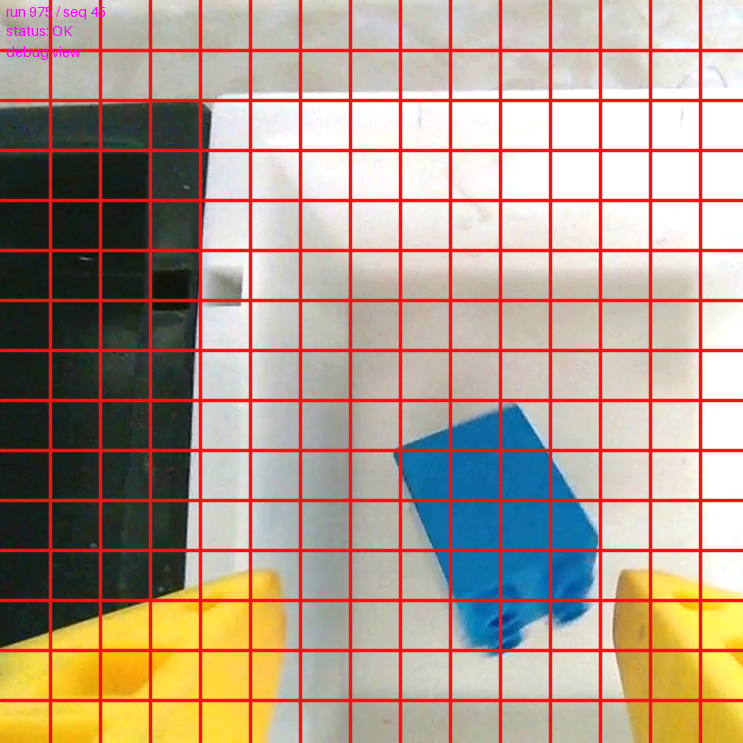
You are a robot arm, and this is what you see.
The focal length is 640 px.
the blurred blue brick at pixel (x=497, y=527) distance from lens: 0.133m
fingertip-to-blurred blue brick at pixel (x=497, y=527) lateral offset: 0.010m to the right
